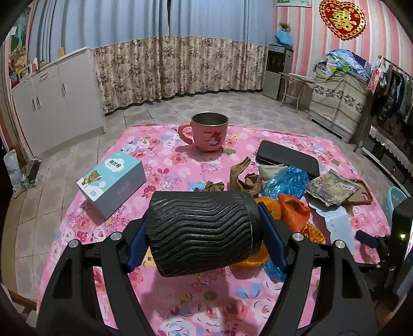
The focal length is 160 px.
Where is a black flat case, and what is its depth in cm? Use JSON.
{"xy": [286, 159], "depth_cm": 32.0}
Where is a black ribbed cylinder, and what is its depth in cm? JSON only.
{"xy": [201, 229], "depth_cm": 8.4}
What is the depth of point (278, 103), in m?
2.35
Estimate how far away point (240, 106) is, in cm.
204.1
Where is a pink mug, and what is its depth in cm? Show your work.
Location: (206, 135)
Edge pixels: (179, 127), (226, 135)
Span in pixels = sqrt((226 - 179)**2 + (135 - 127)**2) = 48 px
Real span ~ 10.2 cm
Depth = focal length * real span / span in pixels = 160 * 10.2 / 48 = 34.0 cm
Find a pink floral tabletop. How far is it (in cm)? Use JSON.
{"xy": [164, 152], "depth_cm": 34.9}
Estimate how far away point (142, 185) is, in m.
0.27
